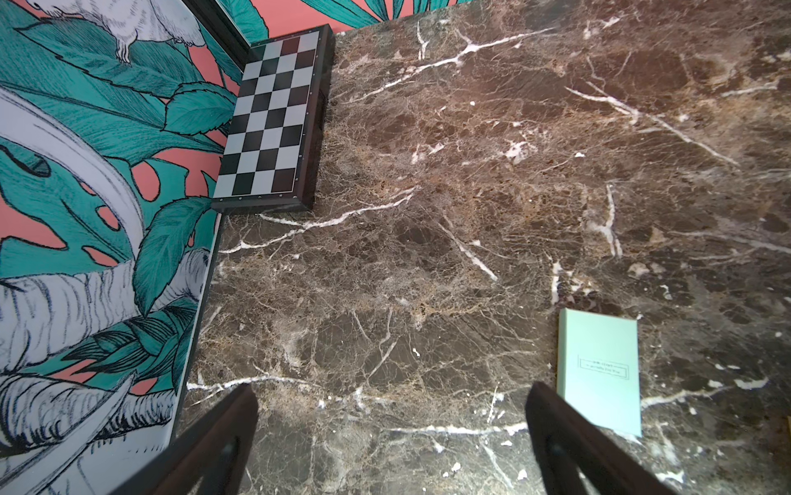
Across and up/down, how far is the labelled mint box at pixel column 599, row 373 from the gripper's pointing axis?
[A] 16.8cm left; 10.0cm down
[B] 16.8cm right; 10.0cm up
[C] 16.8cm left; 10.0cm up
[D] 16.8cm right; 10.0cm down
D
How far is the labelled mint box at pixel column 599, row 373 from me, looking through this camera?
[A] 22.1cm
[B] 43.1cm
A
